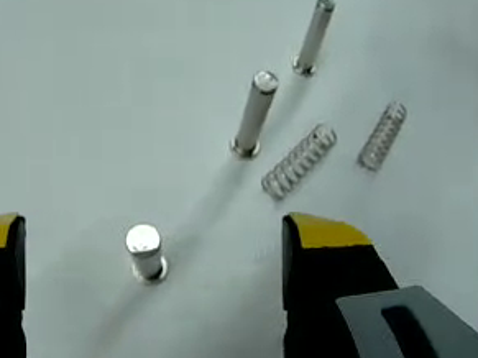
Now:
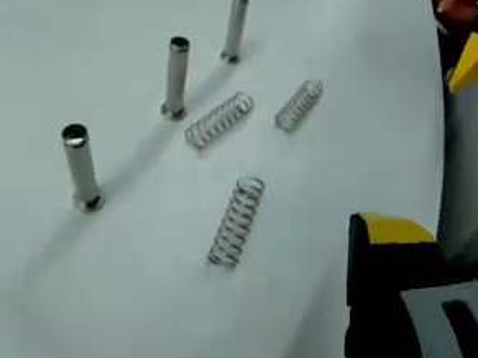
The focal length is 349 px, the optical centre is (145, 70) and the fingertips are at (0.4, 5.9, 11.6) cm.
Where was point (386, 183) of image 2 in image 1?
[460, 231]
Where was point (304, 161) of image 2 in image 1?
[389, 210]
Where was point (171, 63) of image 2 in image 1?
[250, 103]
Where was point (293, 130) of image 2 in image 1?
[376, 169]
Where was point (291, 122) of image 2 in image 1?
[375, 159]
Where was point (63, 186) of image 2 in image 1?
[122, 250]
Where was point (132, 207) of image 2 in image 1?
[202, 277]
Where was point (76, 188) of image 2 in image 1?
[137, 262]
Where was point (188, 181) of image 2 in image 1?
[265, 241]
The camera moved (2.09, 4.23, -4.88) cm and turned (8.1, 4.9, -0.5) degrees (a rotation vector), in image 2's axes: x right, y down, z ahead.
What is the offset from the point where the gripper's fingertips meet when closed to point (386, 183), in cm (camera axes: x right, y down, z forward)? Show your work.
Same point in image 1: (460, 231)
Lens distortion: too large to triangulate
Depth by eye ≈ 18.0 cm
Right of the camera ≈ 15.9 cm
Down from the camera ≈ 7.4 cm
Offset = (right, down, depth) - fingertips = (15.9, 7.4, 18.0) - (0.4, 5.9, 11.6) = (15.5, 1.5, 6.4) cm
Between the fingers? no
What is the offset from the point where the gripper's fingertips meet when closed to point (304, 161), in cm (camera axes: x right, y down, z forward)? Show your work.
Same point in image 1: (389, 210)
Lens distortion: too large to triangulate
Depth by eye ≈ 19.9 cm
Right of the camera ≈ 10.1 cm
Down from the camera ≈ 5.8 cm
Offset = (right, down, depth) - fingertips = (10.1, 5.8, 19.9) - (0.4, 5.9, 11.6) = (9.7, -0.1, 8.3) cm
Between the fingers? no
